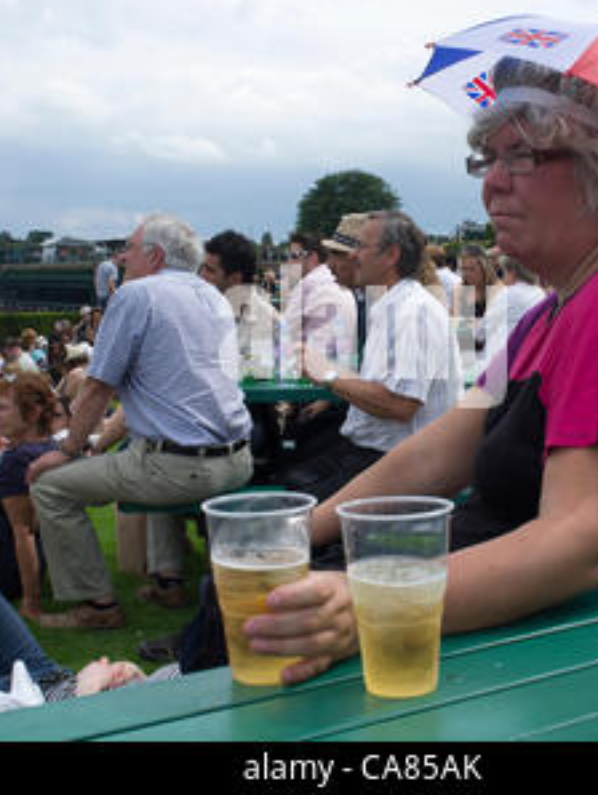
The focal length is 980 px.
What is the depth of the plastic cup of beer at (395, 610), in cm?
117.1
